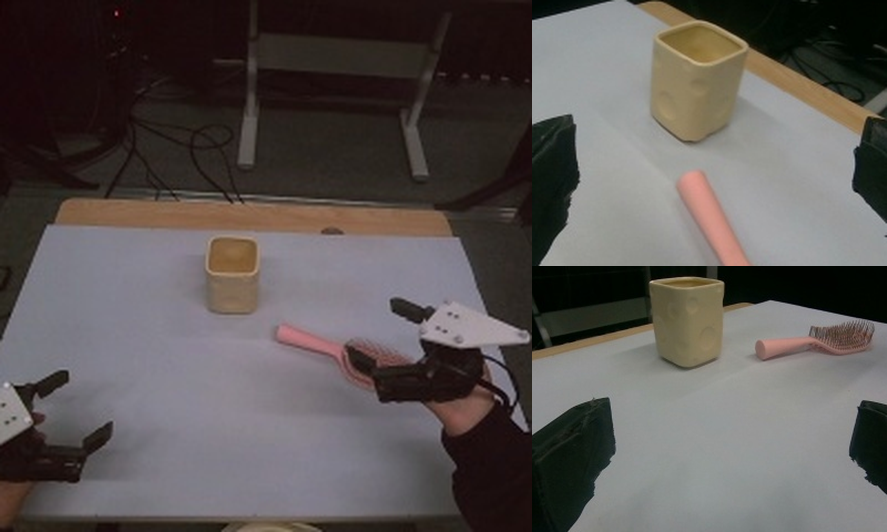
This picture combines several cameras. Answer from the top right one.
Operator: Compute the norm of the vector from the brush at (717, 236) to the cup at (696, 78).
1. 21.1 cm
2. 14.3 cm
Robot: 2. 14.3 cm
Operator: depth of the brush at (717, 236)
1. 28.0 cm
2. 51.6 cm
Robot: 1. 28.0 cm
Operator: Give me the depth of the cup at (696, 78).
1. 50.8 cm
2. 31.6 cm
3. 19.6 cm
Robot: 2. 31.6 cm
Operator: Along the optical axis, what's the offset from the surface at (884, 155) to the surface at (598, 236)?
1. 11.8 cm
2. 7.0 cm
3. 20.1 cm
4. 34.0 cm
Robot: 3. 20.1 cm
Operator: The surface at (745, 147) nearer to the lens than the surface at (570, 259)?
1. No
2. Yes
Robot: 1. No
Operator: What's the camera's distance to the surface at (714, 8)?
1. 242.6 cm
2. 173.0 cm
Robot: 2. 173.0 cm
